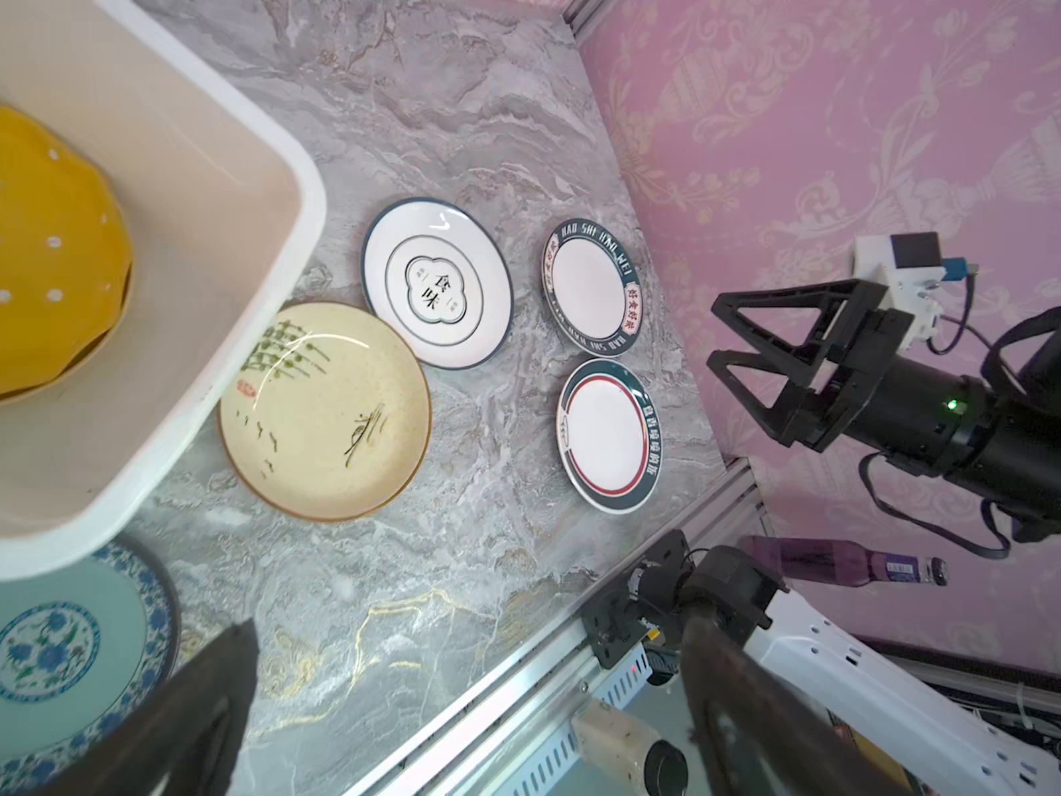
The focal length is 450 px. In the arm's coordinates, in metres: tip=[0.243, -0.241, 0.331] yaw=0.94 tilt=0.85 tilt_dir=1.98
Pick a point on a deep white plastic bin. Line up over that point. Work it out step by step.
Deep white plastic bin: pixel (181, 206)
Spot straight below the gripper: (263, 546)
Gap right in the picture ≈ -0.084 m
Gap up in the picture ≈ 0.225 m
Picture right, in the arm's axes = (cos(yaw), sin(yaw)) = (cos(0.94), sin(0.94)) = (0.590, 0.808)
Picture up, in the arm's axes = (-sin(yaw), cos(yaw)) = (-0.808, 0.590)
Move = gap right × picture right + gap up × picture up = -0.084 × (0.590, 0.808) + 0.225 × (-0.808, 0.590) = (-0.231, 0.065) m
New position = tip + move = (0.243, -0.241) + (-0.231, 0.065) = (0.012, -0.176) m
Length of the move = √((-0.231)² + 0.065²) = 0.240 m
Lined up to begin with (within 0.02 m)? 0.240 ≥ 0.02, so no
